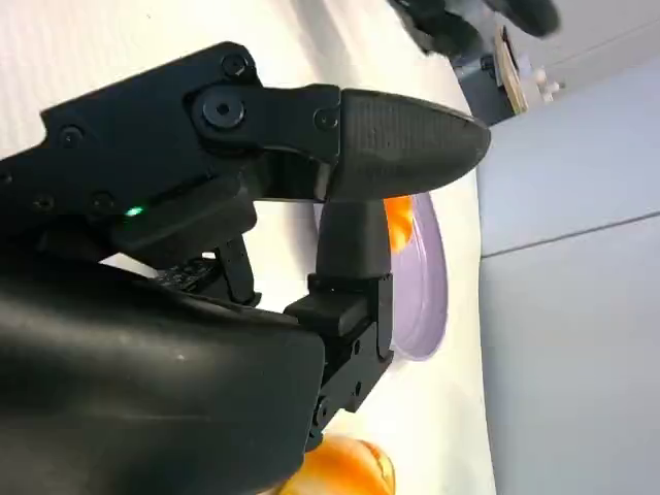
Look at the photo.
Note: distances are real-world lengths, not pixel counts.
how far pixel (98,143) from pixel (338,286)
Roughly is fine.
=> Best guess: 3 inches.
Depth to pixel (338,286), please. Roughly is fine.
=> I'd say 5 inches.
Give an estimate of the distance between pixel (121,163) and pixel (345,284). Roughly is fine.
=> About 3 inches.
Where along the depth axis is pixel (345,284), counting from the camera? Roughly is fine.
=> 5 inches from the camera.
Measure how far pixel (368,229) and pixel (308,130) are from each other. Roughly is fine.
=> It comes to 2 inches.
